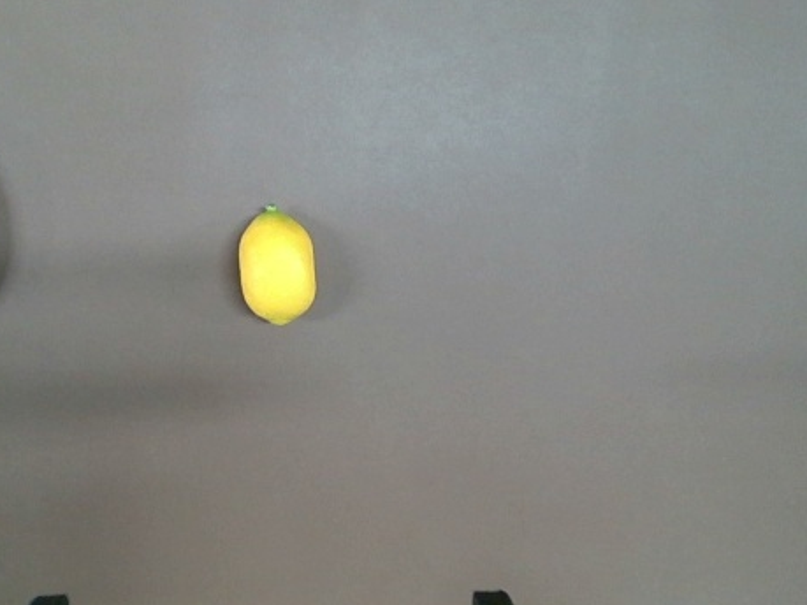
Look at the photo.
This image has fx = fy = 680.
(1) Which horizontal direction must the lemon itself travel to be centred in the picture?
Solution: right
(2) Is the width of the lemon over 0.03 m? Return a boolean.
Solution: true
